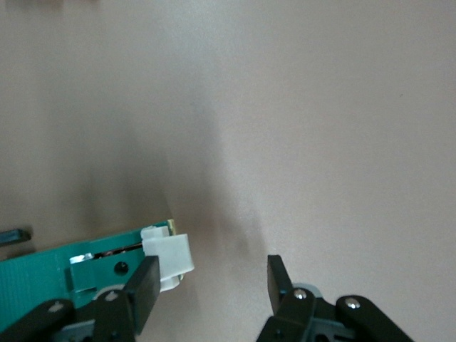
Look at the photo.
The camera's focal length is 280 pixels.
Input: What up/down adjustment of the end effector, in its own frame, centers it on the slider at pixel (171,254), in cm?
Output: 1.1 cm up
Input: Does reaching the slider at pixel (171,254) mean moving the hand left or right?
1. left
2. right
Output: 1. left
